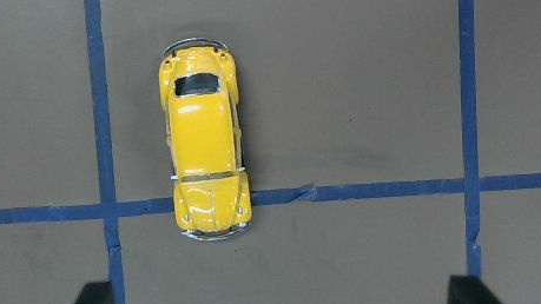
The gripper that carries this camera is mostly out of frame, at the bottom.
How far above or below the gripper's pointing line is the yellow car at pixel (196,73) in the wrist camera image? Answer: Go 56 millimeters up.
State the lateral offset of the yellow car at pixel (196,73) with respect to the gripper tips. Answer: It comes to 37 millimeters to the left.
How far away from the viewer does the yellow car at pixel (196,73) sit? Answer: 323 millimeters or so.
